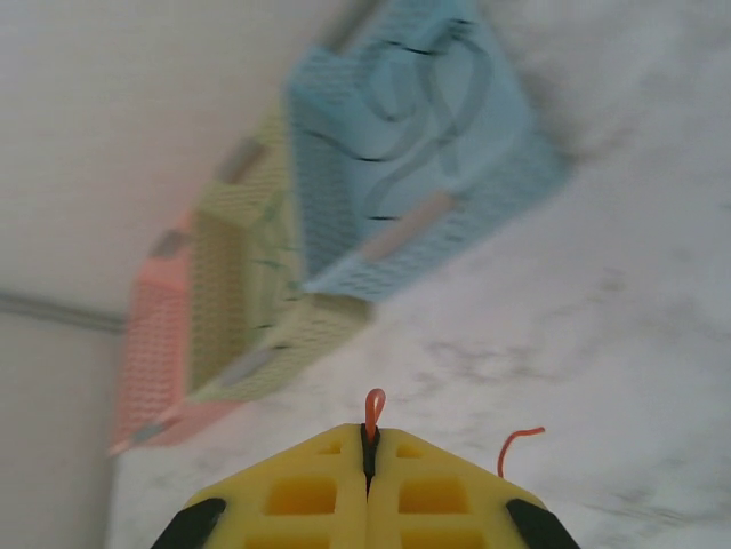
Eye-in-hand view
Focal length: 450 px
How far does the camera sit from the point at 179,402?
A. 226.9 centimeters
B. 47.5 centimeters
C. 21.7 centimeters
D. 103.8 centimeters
B. 47.5 centimeters
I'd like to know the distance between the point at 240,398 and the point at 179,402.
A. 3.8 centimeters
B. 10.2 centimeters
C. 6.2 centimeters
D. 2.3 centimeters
C. 6.2 centimeters
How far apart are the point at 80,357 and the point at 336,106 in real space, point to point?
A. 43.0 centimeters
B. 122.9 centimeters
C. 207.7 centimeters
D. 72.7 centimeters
D. 72.7 centimeters
